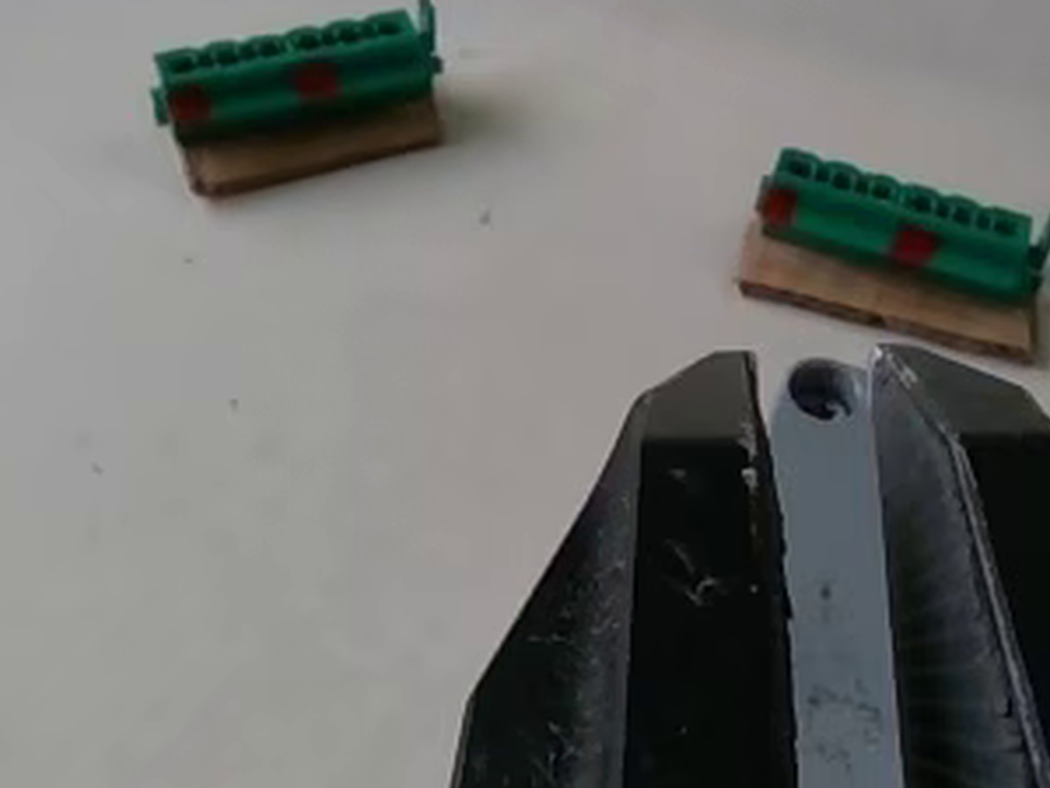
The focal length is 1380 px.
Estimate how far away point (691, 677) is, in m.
0.064
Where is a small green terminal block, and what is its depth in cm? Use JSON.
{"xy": [838, 208], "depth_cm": 22.8}
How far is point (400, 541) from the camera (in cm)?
19.3
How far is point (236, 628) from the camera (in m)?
0.181
